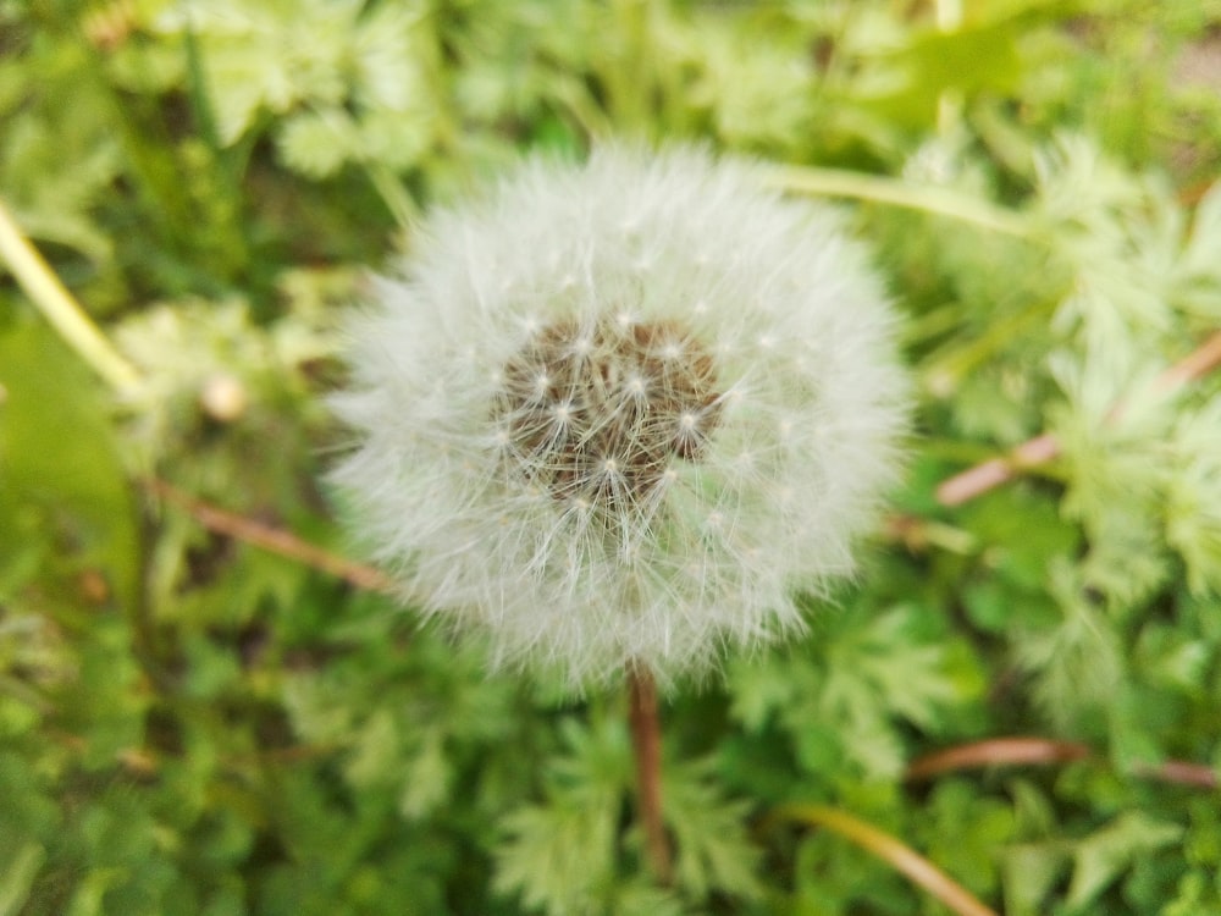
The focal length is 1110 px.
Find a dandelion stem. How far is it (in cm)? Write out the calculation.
Position in the image: (647, 768)
Endpoints: (637, 666), (662, 883)
Apparent span = sqrt((662 - 637)^2 + (883 - 666)^2) = 218 px
True span: about 2.0 cm
Depth = focal length * true span / apparent span = 1110 * 2.0 / 218 = 10.2 cm
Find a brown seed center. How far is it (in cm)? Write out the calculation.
Position in the image: (606, 408)
Endpoints: (506, 432), (716, 379)
Apparent span = sqrt((716 - 506)^2 + (432 - 379)^2) = 217 px
True span: about 1.6 cm
Depth = focal length * true span / apparent span = 1110 * 1.6 / 217 = 8.2 cm
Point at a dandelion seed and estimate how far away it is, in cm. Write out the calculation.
Position in the image: (623, 412)
Endpoints: (359, 519), (887, 309)
Apparent span = sqrt((887 - 359)^2 + (519 - 309)^2) = 568 px
True span: about 4.4 cm
Depth = focal length * true span / apparent span = 1110 * 4.4 / 568 = 8.6 cm
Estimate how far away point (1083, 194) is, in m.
0.115
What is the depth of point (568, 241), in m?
0.089
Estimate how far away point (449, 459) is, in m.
0.086
